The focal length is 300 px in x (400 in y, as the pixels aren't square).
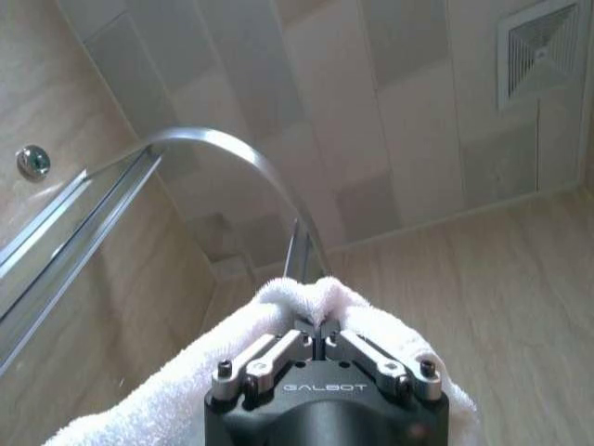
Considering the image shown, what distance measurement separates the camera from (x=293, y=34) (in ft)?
3.435

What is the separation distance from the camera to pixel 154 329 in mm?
1286

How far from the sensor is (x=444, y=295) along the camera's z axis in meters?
1.124

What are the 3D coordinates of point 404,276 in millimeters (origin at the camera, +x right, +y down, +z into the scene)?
(424, 147, 1241)

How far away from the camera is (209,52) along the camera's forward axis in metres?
1.105

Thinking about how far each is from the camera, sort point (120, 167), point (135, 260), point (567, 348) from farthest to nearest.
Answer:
point (135, 260), point (120, 167), point (567, 348)

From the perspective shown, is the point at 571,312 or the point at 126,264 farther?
the point at 126,264

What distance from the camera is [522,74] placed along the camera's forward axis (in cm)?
102.4

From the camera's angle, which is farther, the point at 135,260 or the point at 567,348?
the point at 135,260

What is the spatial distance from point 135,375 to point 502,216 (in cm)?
154.4

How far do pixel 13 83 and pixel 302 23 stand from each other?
922mm

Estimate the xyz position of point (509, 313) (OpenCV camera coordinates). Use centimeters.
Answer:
(68.8, 21.0, 99.4)

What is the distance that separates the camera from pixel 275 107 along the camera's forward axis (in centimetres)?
117.1

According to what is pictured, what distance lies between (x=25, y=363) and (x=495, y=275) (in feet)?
5.030

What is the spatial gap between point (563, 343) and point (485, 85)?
663mm

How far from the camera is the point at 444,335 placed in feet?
3.395

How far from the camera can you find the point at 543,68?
1006 millimetres

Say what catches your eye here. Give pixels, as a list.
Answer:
- towel (186, 390)
